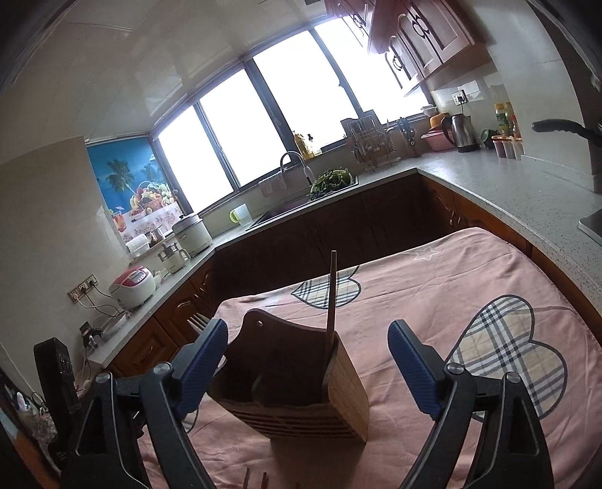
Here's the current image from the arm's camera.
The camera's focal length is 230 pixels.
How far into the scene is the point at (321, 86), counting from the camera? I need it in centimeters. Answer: 160.1 cm.
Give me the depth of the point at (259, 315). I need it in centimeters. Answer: 22.3 cm.
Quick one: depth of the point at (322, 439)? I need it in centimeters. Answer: 21.5 cm.
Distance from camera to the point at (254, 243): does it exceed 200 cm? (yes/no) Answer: No.
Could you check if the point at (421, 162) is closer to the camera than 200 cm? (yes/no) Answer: Yes.
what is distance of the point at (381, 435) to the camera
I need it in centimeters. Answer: 20.4 cm.
